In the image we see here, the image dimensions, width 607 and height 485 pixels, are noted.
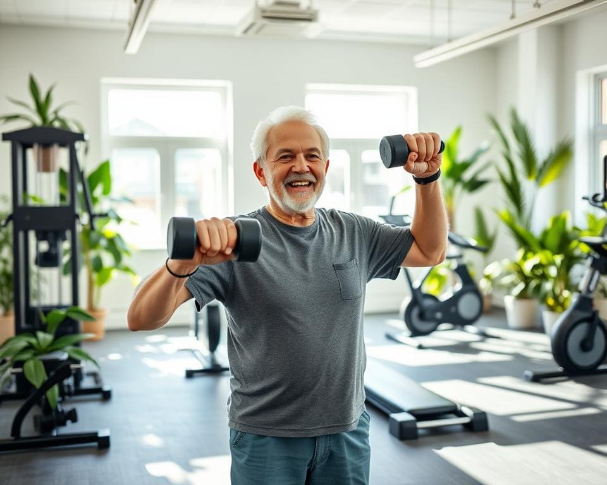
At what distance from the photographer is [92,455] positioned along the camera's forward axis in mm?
3539

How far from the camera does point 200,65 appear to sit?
284 inches

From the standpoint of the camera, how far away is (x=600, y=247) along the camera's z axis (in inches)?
190

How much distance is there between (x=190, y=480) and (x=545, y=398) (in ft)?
7.80

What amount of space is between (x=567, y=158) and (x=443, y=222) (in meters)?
5.77

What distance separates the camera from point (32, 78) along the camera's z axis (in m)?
5.16

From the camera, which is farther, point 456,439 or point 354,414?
point 456,439

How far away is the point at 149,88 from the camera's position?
7277 mm

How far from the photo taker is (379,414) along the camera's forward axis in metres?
4.14

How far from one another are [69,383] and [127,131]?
3.29 m

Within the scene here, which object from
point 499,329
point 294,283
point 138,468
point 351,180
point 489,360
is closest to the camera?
point 294,283

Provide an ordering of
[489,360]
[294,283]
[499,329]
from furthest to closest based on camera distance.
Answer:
1. [499,329]
2. [489,360]
3. [294,283]

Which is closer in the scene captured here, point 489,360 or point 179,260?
point 179,260

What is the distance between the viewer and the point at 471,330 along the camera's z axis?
20.9 ft

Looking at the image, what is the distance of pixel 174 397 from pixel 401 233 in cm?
324

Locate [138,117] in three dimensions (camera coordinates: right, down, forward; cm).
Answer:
(-170, -129, 727)

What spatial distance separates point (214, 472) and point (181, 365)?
227 centimetres

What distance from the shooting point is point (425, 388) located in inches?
174

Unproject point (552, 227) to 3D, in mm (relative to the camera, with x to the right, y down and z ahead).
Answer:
(2307, -143, 6527)

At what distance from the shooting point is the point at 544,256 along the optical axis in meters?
6.48

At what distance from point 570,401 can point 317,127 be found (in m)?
3.44

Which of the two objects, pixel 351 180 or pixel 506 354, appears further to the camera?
pixel 351 180

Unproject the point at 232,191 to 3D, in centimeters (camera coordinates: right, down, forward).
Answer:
(-73, -53, 730)
